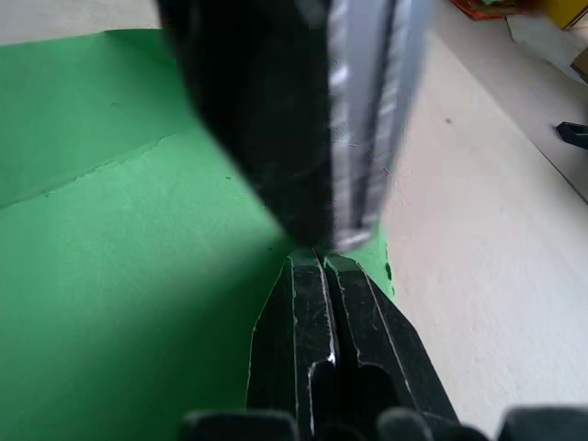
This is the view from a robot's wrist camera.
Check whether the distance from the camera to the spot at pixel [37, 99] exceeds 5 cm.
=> yep
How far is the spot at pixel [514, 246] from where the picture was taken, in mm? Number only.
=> 157
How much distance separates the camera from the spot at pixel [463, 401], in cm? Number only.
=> 10.5
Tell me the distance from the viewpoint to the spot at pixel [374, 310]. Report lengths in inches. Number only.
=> 2.7
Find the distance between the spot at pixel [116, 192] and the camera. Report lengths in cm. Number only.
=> 10.4
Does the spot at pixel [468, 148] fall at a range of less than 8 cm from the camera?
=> nope
